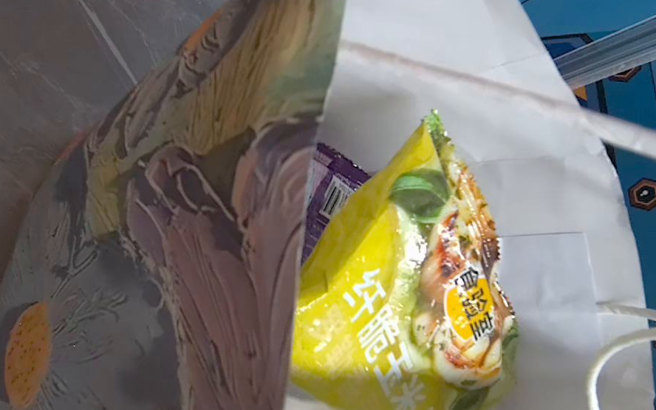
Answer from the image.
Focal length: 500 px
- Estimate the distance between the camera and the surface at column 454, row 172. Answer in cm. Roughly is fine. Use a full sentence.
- The surface at column 454, row 172 sits 18 centimeters from the camera.
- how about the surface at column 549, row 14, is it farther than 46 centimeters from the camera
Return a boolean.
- true
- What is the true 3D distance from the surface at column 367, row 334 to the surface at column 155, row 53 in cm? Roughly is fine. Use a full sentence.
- Taking depth into account, the surface at column 367, row 334 and the surface at column 155, row 53 are 30 centimeters apart.
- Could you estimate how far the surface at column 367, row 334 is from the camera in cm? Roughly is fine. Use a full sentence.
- The photo places the surface at column 367, row 334 at a depth of 16 centimeters.
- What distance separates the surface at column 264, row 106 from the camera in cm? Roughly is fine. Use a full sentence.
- Seen from the camera, the surface at column 264, row 106 lies at a depth of 10 centimeters.
